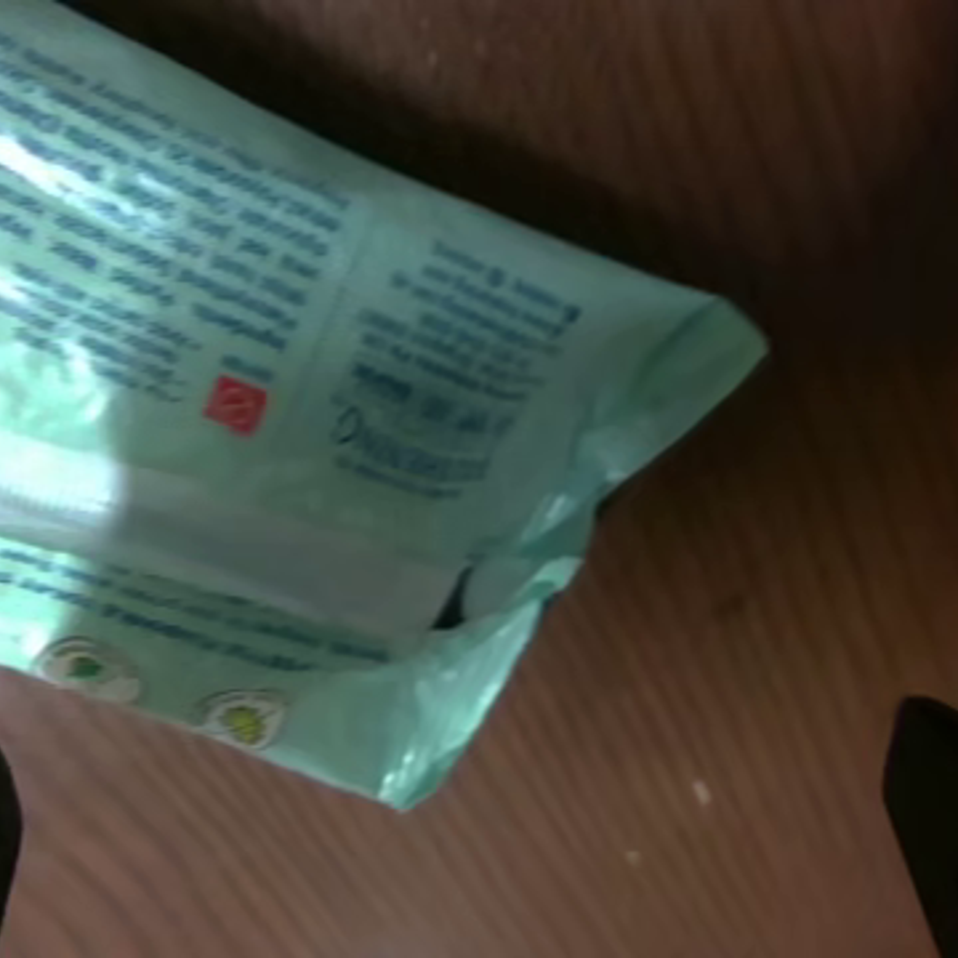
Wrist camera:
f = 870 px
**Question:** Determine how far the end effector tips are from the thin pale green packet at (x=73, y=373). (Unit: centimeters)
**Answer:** About 5.8 cm from the thin pale green packet at (x=73, y=373).

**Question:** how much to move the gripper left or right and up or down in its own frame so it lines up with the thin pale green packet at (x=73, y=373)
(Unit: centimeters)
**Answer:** To center the thin pale green packet at (x=73, y=373) on the tool axis, the gripper moves 3.6 cm to the left and 4.4 cm up.

